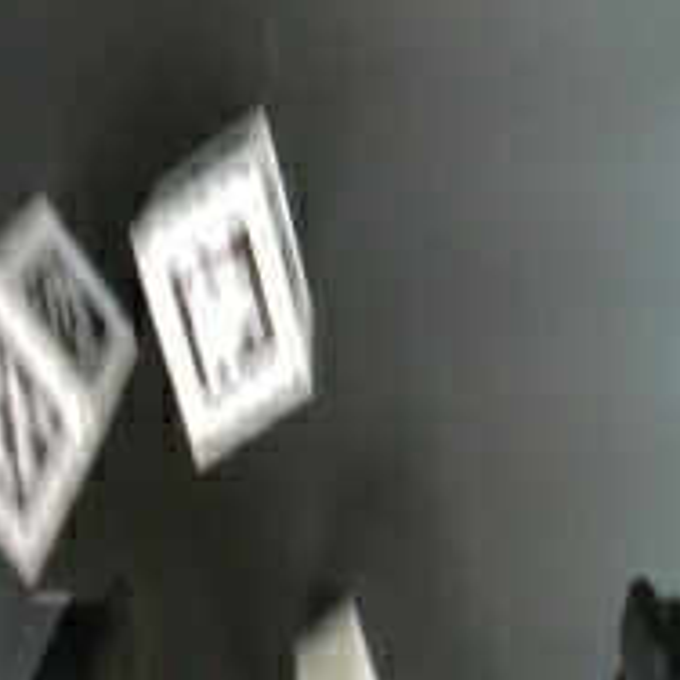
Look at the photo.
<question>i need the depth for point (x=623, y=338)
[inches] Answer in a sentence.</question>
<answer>Its depth is about 6.9 in.</answer>
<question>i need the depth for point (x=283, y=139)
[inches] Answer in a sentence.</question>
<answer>Its depth is about 6.2 in.</answer>
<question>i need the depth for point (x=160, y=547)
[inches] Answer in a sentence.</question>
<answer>Its depth is about 7.1 in.</answer>
